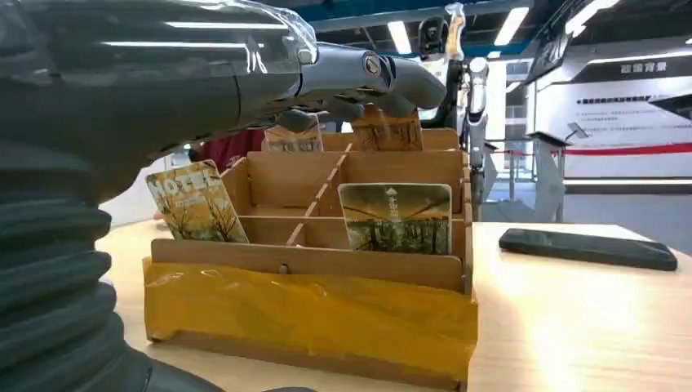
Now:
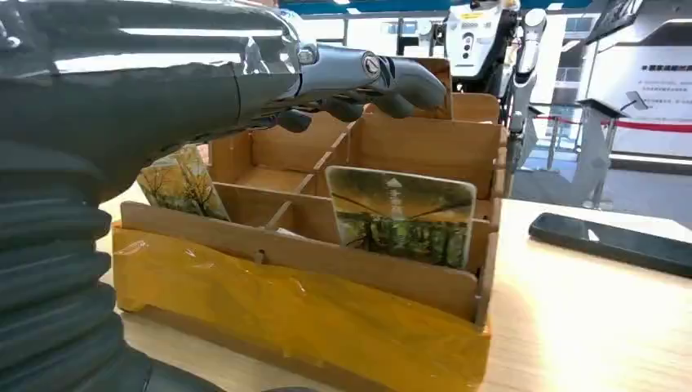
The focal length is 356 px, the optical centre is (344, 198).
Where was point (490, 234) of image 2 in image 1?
[466, 228]
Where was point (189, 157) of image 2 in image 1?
[216, 194]
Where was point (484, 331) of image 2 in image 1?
[472, 300]
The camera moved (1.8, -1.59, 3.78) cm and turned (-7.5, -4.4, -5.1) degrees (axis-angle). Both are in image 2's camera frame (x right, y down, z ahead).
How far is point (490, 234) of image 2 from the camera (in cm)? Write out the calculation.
Same point in image 1: (466, 228)
Lens distortion: small
Corrected for the turn = (466, 228) rotated by (7.5, 4.4, 5.1) degrees = (496, 194)
Disparity in y = 194 - 234 = -40 px
Pixels from centre = 194 - 198 = -4 px
Depth = (focal length * move down - pixels from centre * move ahead) / disparity = (356 * (-1.59) - (-4) * 3.78) / (-40) = (-566.04 - (-15.12)) / (-40) = -550.92 / (-40) = 13.8 cm
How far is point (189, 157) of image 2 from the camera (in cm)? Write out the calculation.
Same point in image 1: (216, 194)
Lens distortion: small
Corrected for the turn = (216, 194) rotated by (7.5, 4.4, 5.1) degrees = (248, 138)
Disparity in x = 248 - 189 = 59 px
Pixels from centre = 248 - 344 = -96 px
Depth = (focal length * move right - pixels from centre * move ahead) / disparity = (356 * 1.8 - (-96) * 3.78) / 59 = (640.8 - (-362.88)) / 59 = 1003.68 / 59 = 17.0 cm
